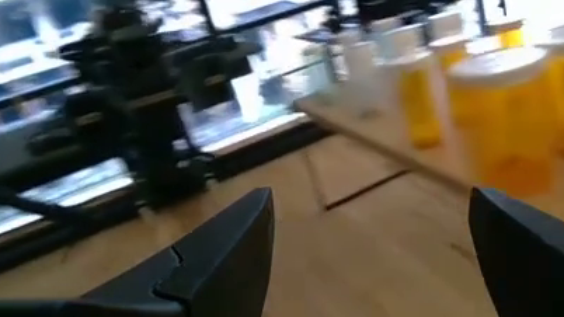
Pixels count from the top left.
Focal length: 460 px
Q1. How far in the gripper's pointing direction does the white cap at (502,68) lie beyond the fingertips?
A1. 104 millimeters

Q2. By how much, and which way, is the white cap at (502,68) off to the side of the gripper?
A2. right: 64 millimeters

